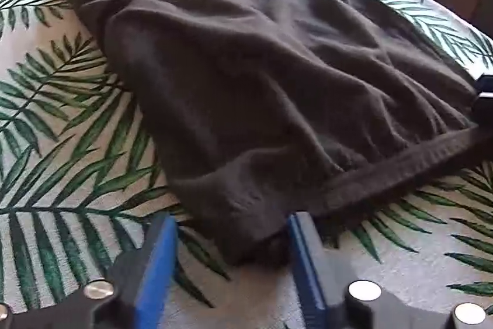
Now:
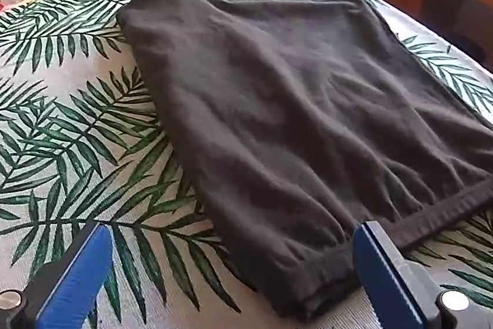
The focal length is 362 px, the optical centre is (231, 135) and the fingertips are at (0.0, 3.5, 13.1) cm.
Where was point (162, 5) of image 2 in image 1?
out of view
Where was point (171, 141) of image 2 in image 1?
[118, 107]
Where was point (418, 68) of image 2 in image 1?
[390, 16]
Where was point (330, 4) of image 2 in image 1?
out of view
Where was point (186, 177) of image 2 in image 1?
[136, 147]
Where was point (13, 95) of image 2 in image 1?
out of view
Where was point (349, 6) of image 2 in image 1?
out of view
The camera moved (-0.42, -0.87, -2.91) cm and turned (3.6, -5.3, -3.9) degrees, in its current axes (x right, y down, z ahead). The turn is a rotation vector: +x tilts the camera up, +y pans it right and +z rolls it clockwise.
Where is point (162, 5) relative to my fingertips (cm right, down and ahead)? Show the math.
In image 1: out of view, so can't triangulate
Estimated depth ≈ 27.7 cm
Right of the camera ≈ -5.7 cm
Down from the camera ≈ -10.6 cm
From the fingertips = (right, down, depth) − fingertips = (-5.7, -10.6, 27.7) − (0.0, 3.5, 13.1) = (-5.7, -14.1, 14.6) cm
If I closed now, would that point be between the fingertips? no
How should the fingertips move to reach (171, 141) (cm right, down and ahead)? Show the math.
In image 1: (118, 107)
Lens distortion: too large to triangulate
Estimated depth ≈ 19.5 cm
Right of the camera = (x − centre x) × depth / focal length = (171 − 231) × 19.5 / 362 = -3.2 cm
Down from the camera = (y − centre y) × depth / focal length = (141 − 135) × 19.5 / 362 = 0.3 cm
From the fingertips = (right, down, depth) − fingertips = (-3.2, 0.3, 19.5) − (0.0, 3.5, 13.1) = (-3.2, -3.2, 6.4) cm
If I closed now, would that point be between the fingertips? no
